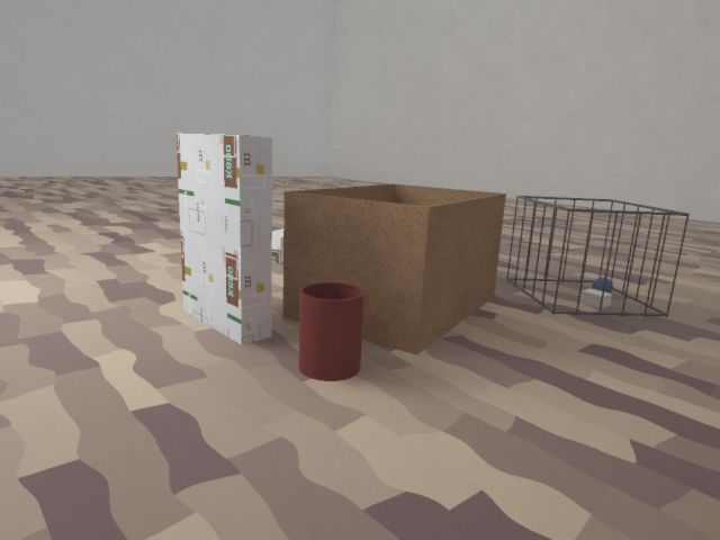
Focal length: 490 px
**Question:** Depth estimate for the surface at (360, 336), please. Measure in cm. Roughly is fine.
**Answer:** 65

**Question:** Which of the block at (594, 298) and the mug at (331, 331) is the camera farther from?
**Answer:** block

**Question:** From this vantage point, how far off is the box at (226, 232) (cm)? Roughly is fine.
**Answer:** 72

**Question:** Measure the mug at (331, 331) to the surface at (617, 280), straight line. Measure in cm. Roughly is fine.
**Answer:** 93

